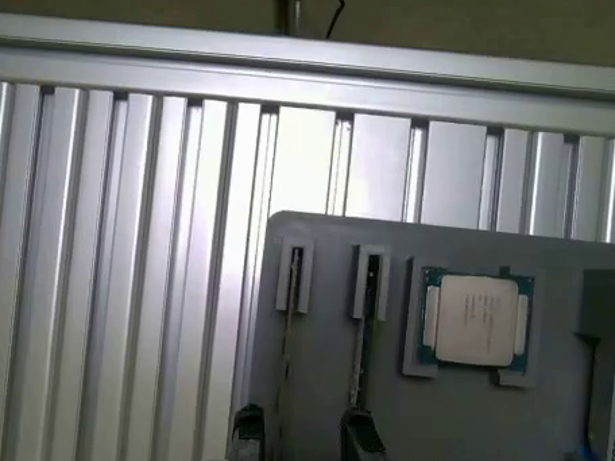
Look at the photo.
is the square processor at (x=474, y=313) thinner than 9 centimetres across Yep
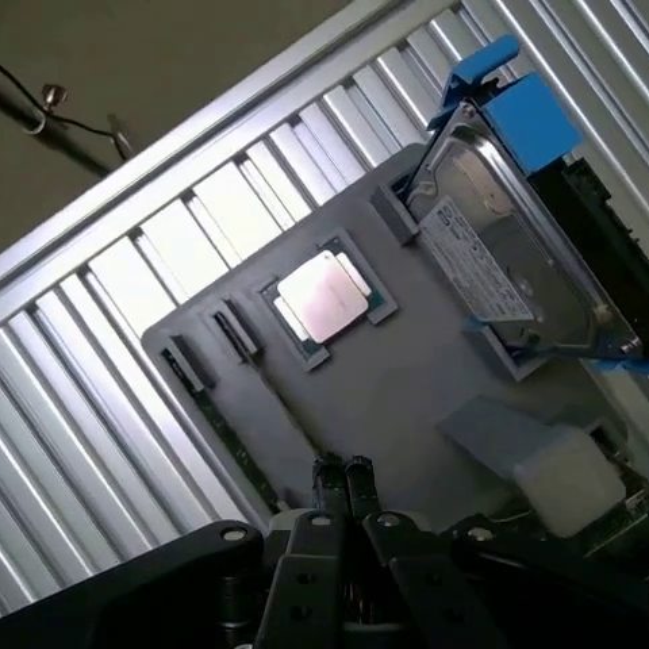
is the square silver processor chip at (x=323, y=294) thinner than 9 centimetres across Yep
